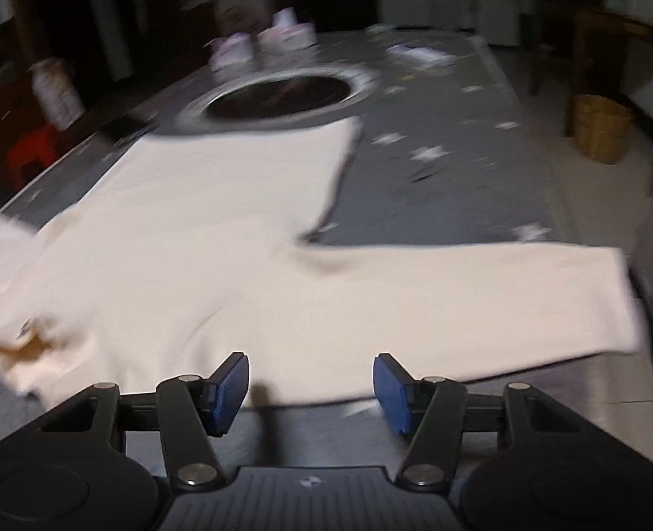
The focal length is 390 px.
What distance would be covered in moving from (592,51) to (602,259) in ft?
11.182

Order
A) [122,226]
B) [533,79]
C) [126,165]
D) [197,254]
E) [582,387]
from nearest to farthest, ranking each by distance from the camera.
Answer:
[582,387], [197,254], [122,226], [126,165], [533,79]

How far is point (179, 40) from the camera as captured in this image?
324.1 cm

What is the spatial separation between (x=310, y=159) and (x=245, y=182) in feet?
0.202

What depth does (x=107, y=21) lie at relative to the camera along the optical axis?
11.866ft

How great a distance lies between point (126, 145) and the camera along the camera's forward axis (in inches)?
19.20

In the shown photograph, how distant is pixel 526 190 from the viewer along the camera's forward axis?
0.930ft

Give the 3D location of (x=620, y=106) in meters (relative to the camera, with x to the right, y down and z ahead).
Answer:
(1.537, -0.820, 1.444)

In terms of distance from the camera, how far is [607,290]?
191 mm

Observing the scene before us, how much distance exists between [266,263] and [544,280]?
0.565ft

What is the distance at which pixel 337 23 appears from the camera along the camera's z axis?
163.28 inches

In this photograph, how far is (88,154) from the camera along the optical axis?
503mm

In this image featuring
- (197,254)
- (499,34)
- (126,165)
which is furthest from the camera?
(499,34)

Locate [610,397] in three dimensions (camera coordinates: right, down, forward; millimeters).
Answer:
(146, 66, 148)

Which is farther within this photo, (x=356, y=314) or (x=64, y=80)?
(x=64, y=80)

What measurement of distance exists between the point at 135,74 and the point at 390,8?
3.318 meters

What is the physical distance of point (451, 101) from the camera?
1.464 feet

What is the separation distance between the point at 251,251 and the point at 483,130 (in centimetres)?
28.6

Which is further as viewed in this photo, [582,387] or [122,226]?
[122,226]

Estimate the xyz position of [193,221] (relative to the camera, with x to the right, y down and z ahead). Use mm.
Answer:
(-105, -35, 292)

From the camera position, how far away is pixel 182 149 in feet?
1.333

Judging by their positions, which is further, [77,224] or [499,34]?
[499,34]

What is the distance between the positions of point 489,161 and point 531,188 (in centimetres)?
5.2
